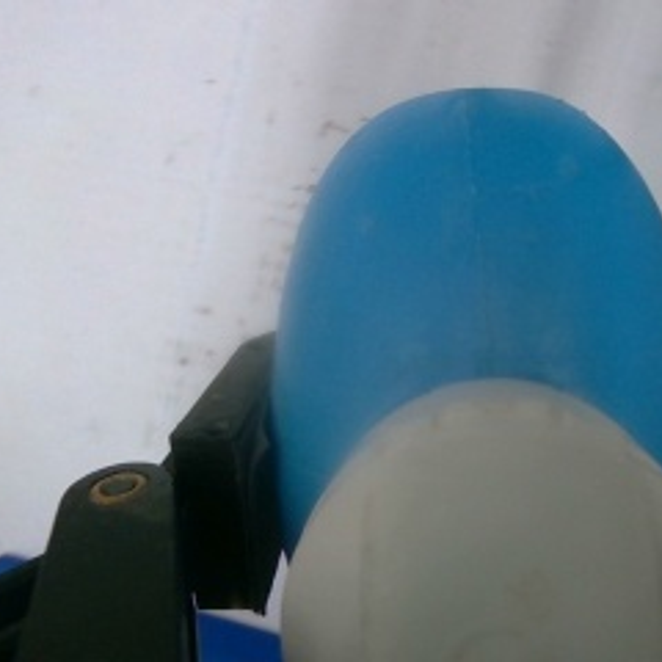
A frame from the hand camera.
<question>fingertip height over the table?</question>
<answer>21.0 centimetres.</answer>
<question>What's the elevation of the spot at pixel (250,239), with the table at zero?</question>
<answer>0.0 centimetres.</answer>
